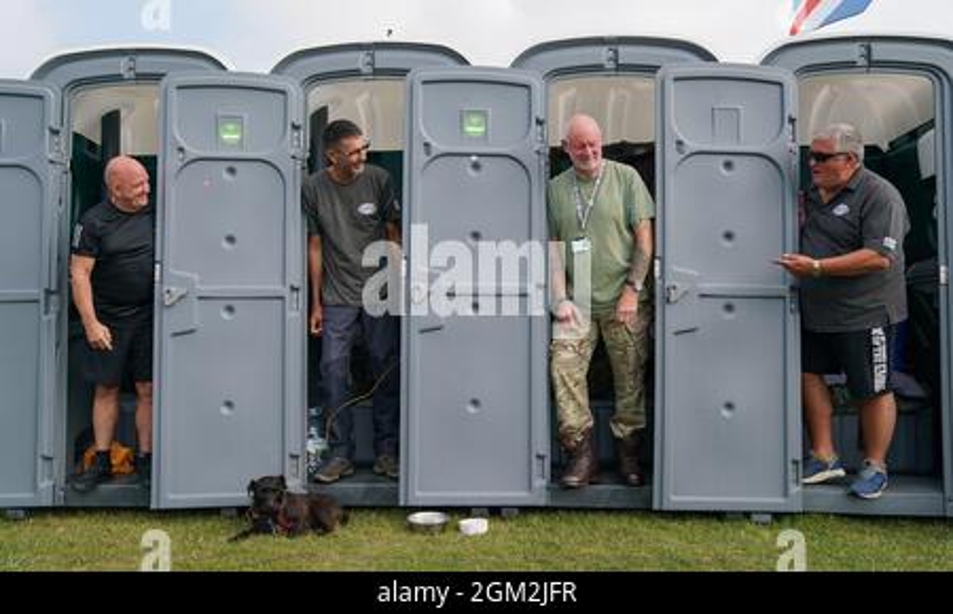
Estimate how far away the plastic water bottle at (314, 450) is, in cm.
414.5
